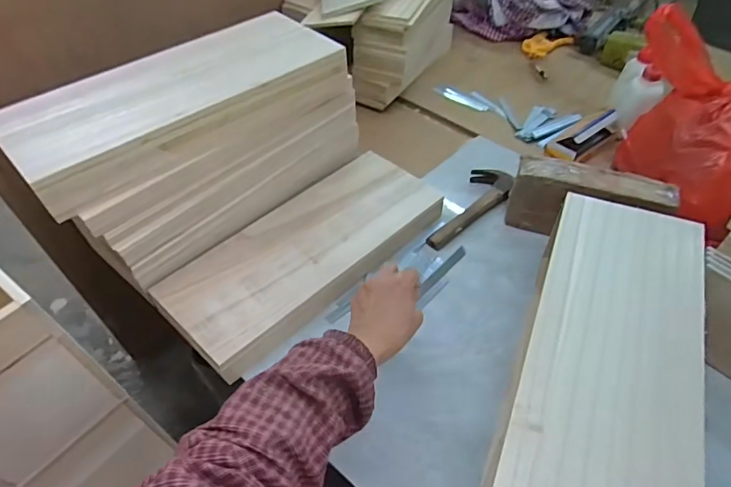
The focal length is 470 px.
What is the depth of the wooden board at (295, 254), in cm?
65.0
